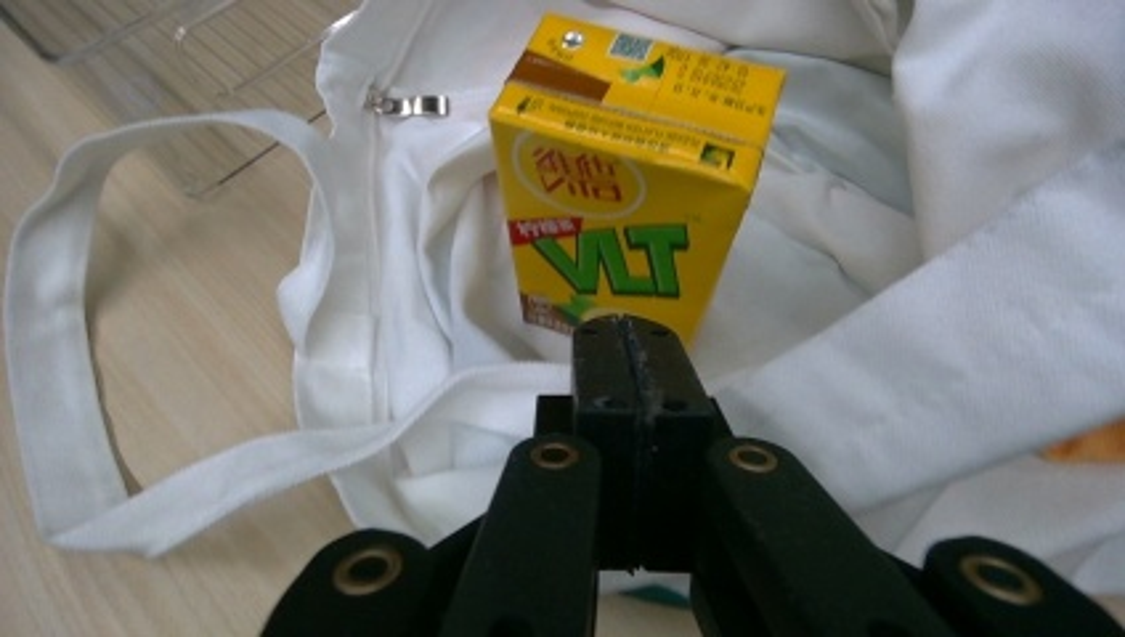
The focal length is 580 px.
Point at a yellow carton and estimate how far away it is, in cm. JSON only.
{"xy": [630, 118], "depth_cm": 13.1}
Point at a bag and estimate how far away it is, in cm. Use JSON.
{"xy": [908, 351], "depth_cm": 11.9}
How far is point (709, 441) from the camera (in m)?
0.076
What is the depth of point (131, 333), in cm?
23.0
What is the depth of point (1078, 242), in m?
0.107
